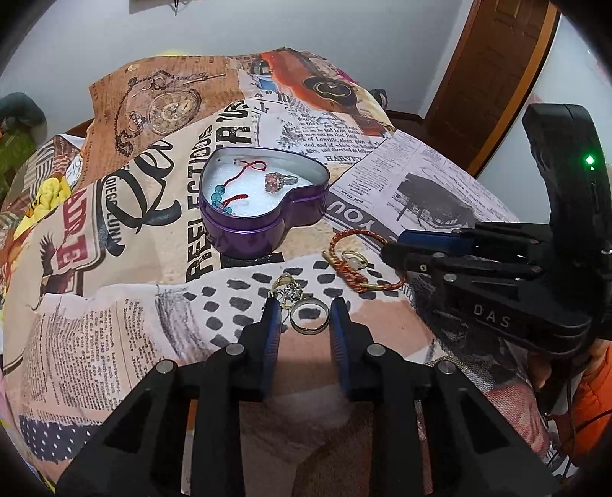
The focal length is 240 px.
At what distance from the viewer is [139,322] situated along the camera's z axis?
0.103 meters

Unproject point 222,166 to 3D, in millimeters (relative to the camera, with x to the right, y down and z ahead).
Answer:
(-73, -69, 184)

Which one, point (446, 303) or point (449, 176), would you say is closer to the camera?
point (446, 303)

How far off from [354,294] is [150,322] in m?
0.120

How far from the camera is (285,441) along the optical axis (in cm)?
7.6

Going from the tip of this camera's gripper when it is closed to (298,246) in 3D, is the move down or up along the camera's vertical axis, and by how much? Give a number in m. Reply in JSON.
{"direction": "up", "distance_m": 0.035}

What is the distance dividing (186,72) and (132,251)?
0.502 m

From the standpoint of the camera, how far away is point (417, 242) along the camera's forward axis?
0.495ft

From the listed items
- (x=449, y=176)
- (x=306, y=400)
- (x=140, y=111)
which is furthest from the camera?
(x=140, y=111)

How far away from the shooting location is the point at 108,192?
0.171 metres

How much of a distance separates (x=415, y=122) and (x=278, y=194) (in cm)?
233.5

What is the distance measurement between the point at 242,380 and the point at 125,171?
0.252m

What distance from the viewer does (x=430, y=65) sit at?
1.337 m

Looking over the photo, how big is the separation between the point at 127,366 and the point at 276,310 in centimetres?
9.8

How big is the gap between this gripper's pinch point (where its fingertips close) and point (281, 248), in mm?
48

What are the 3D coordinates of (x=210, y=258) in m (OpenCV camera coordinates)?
(-0.063, 0.008, 0.145)

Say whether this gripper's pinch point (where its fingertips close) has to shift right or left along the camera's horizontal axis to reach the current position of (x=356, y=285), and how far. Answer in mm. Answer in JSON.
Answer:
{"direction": "right", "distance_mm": 31}

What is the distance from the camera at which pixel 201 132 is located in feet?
0.835

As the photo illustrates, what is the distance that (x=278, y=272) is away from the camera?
146 mm

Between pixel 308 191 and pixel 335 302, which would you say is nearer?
pixel 335 302

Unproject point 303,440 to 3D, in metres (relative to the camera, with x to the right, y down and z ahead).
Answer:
(-0.002, 0.083, 0.075)

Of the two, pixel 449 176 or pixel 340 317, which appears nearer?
pixel 340 317

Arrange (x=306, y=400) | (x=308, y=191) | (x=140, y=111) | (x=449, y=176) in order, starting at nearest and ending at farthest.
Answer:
(x=306, y=400), (x=308, y=191), (x=449, y=176), (x=140, y=111)

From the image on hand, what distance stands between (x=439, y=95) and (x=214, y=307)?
2.288m

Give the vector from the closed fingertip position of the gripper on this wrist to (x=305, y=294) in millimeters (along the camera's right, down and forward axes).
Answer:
(-1, -6, 7)

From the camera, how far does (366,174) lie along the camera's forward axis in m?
0.236

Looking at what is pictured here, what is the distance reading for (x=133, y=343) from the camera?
0.097 m
